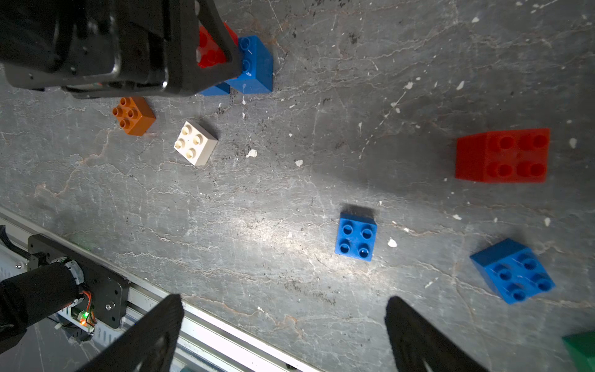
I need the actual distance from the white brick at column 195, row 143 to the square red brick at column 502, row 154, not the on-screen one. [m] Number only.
0.248

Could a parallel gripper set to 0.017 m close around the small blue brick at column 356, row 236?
no

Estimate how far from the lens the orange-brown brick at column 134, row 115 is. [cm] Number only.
23.0

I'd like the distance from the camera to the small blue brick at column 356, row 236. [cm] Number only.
18.2

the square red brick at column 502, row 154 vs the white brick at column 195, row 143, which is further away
white brick

